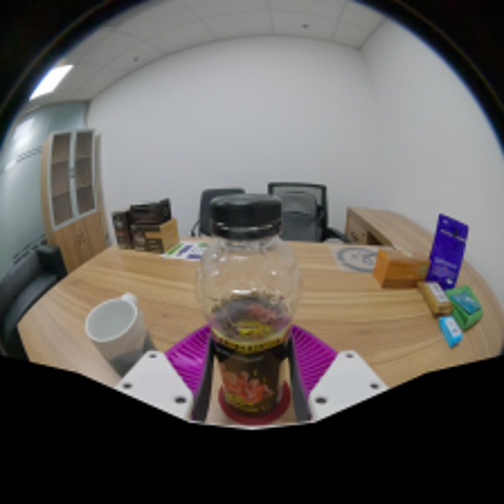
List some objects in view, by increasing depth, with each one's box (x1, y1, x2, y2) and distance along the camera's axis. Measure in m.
- white mug: [86, 292, 155, 376]; 0.230 m
- orange box: [374, 250, 430, 288]; 0.370 m
- black box: [130, 198, 171, 225]; 0.560 m
- brown cardboard box: [130, 218, 180, 254]; 0.588 m
- black box: [110, 209, 135, 250]; 0.600 m
- black office chair: [268, 182, 349, 243]; 1.261 m
- black office chair: [191, 187, 245, 236]; 1.564 m

